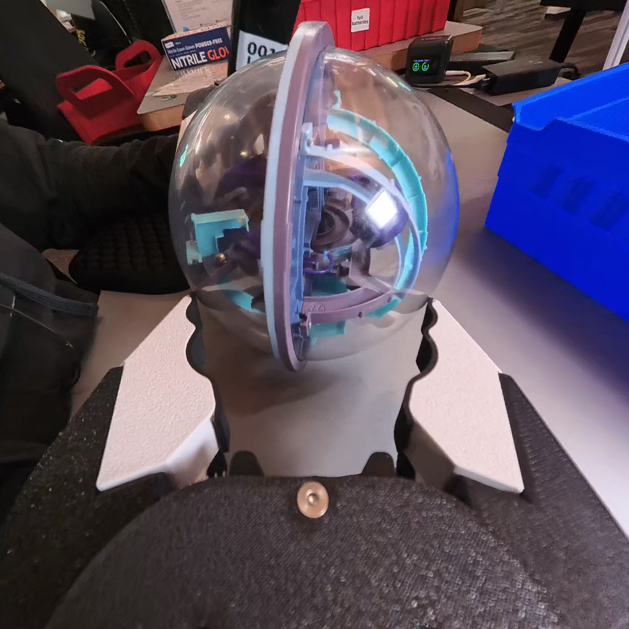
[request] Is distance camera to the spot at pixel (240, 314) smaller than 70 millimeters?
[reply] no
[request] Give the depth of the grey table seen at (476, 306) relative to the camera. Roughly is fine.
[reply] That's 8 inches.
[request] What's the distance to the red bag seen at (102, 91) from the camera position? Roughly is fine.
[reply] 29 inches from the camera.
